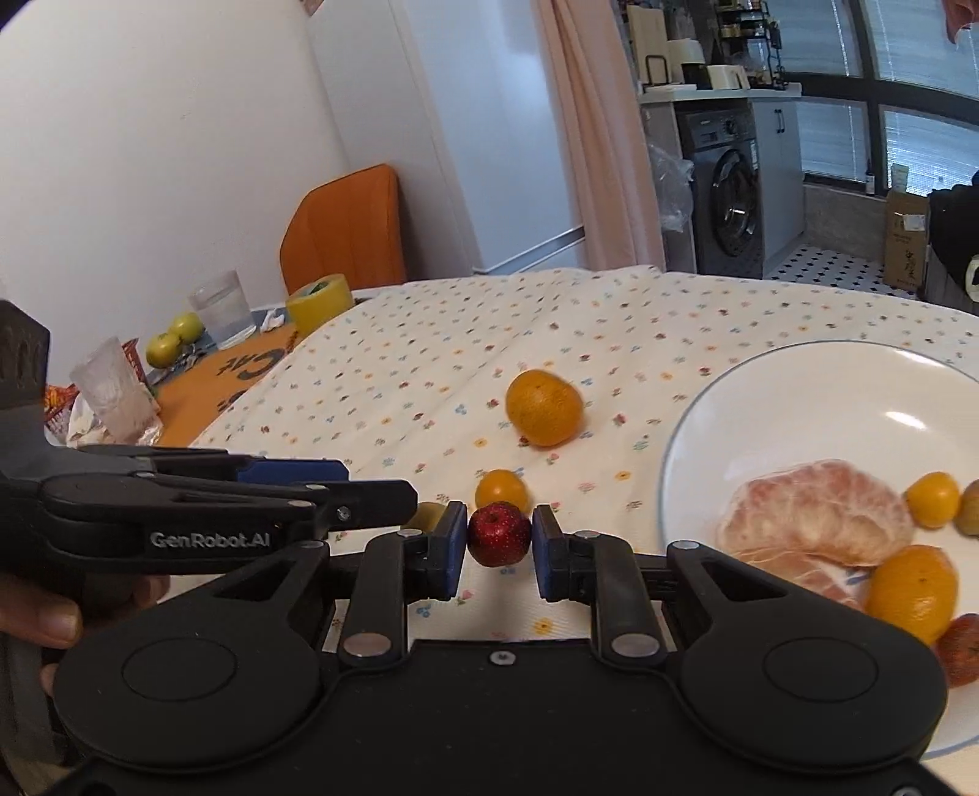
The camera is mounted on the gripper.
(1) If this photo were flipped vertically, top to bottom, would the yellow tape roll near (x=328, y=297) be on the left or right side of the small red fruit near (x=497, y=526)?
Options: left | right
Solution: left
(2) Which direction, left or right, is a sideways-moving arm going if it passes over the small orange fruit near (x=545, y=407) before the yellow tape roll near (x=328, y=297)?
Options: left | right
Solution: left
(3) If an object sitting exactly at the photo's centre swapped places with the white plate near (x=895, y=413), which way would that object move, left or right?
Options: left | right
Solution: right
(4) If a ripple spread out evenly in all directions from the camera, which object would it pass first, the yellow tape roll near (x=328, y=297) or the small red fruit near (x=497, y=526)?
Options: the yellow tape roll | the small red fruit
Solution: the small red fruit
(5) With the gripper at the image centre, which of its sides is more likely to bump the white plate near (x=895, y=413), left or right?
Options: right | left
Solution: right
